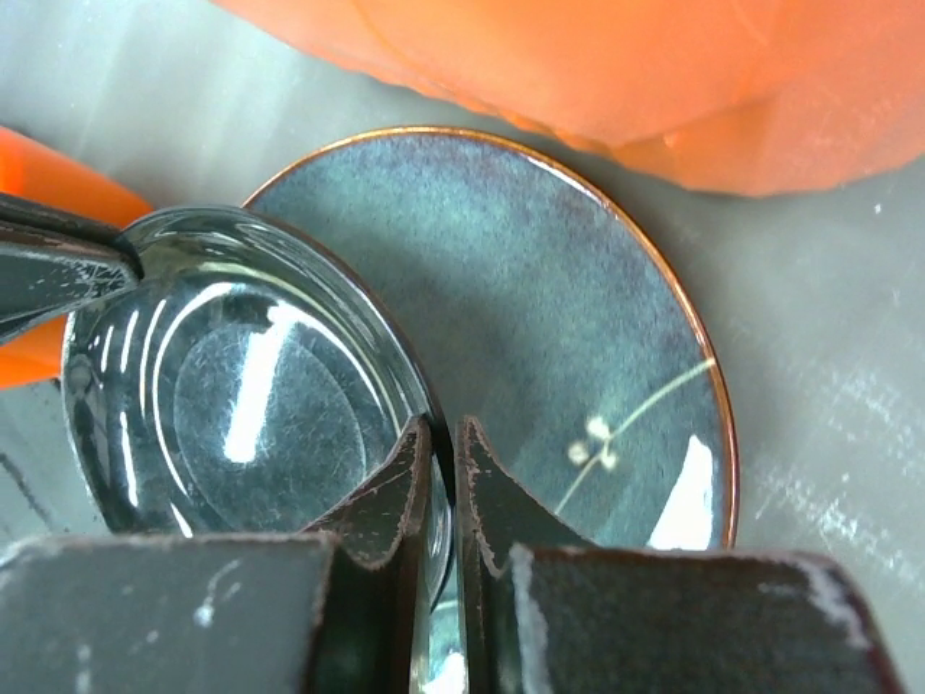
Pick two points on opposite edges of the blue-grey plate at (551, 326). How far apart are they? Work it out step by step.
Actual span ~ 16.0 cm
Edges: (365, 134), (734, 527)
Span in pixels = sqrt((734 - 365)**2 + (527 - 134)**2) = 539 px
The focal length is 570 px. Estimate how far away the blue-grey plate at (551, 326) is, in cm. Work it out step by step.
Depth = focal length * actual span / span in pixels = 570 * 16.0 / 539 = 16.9 cm
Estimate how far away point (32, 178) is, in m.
0.21
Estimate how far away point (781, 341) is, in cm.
16.0
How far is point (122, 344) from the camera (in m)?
0.20
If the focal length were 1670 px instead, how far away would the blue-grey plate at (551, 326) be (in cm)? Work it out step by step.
Depth = focal length * actual span / span in pixels = 1670 * 16.0 / 539 = 49.6 cm
